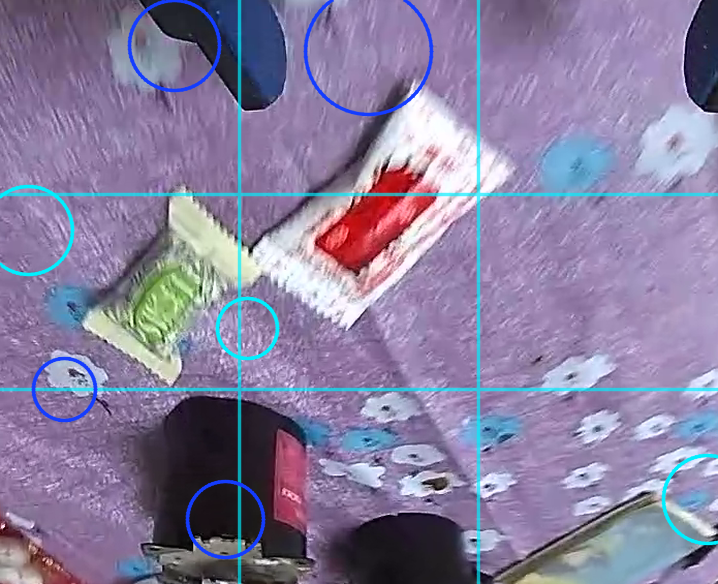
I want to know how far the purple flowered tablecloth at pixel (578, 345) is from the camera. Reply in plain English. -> The purple flowered tablecloth at pixel (578, 345) sits about 212 millimetres away.
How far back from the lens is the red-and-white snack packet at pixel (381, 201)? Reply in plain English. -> Roughly 168 millimetres.
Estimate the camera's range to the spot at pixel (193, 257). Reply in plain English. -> Estimated at 178 millimetres.
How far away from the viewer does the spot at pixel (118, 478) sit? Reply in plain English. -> The camera is 258 millimetres from the spot at pixel (118, 478).
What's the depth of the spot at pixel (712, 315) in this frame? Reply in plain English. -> Looks like 203 millimetres.
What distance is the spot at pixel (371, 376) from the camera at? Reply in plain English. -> Approximately 219 millimetres.
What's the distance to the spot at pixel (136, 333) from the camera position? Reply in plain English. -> Maybe 187 millimetres.
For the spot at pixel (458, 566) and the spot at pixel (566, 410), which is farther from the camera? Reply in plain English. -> That would be the spot at pixel (458, 566).
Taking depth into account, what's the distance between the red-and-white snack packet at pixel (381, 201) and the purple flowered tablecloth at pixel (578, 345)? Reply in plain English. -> Best guess: 94 millimetres.
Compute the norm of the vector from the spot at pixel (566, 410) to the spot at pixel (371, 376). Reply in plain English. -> Just about 81 millimetres.
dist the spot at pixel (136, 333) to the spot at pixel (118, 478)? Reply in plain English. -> Somewhere around 106 millimetres.
